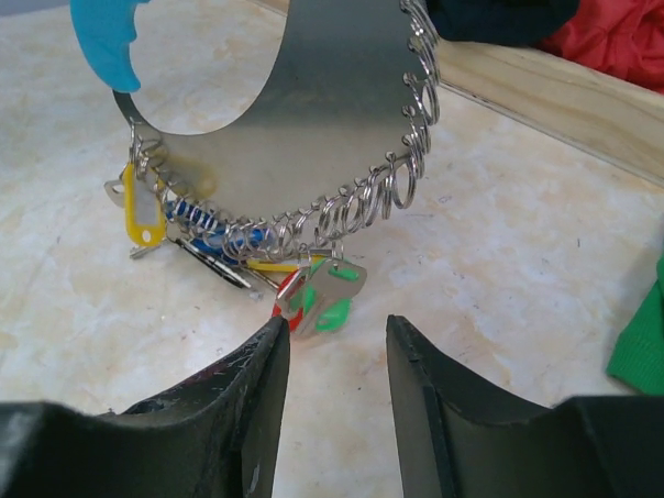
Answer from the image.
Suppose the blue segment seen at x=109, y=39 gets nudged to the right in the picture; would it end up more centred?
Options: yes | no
yes

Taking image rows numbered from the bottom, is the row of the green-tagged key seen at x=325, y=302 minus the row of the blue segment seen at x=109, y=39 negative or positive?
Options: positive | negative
negative

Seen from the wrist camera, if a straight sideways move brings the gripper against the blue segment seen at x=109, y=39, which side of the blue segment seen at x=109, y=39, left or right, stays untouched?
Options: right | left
left

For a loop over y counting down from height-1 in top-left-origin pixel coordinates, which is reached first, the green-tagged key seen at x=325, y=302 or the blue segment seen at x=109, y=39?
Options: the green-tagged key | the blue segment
the green-tagged key

